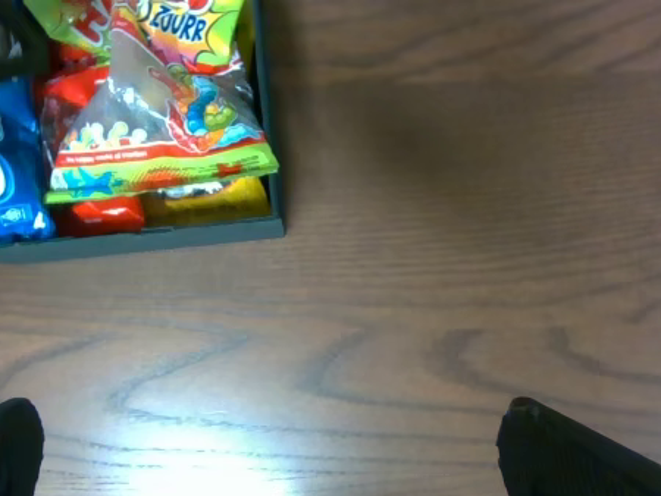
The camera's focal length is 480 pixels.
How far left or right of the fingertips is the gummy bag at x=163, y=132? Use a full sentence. For the fingers to line up with the gummy bag at x=163, y=132, the hand should shift 6 centimetres to the left.
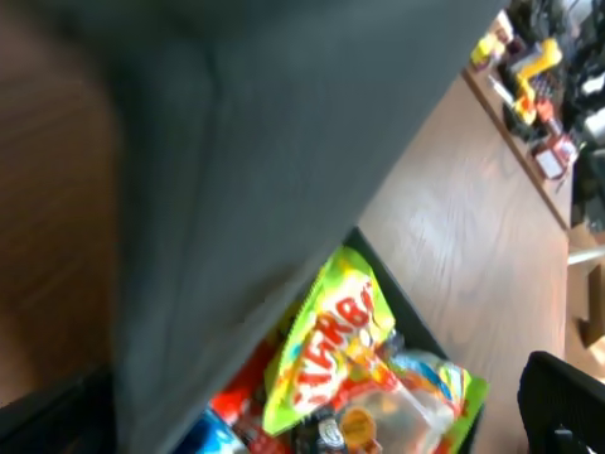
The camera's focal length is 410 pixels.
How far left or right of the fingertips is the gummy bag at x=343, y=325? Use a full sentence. For the fingers to line up with the gummy bag at x=343, y=325, the hand should shift 1 centimetre to the right.
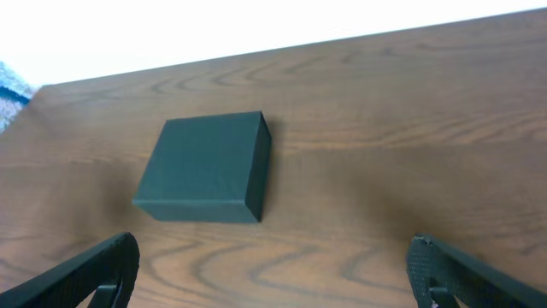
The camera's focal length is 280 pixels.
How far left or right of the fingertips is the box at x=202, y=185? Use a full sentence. For the fingers to line up with the box, the hand should shift 11 centimetres to the left.
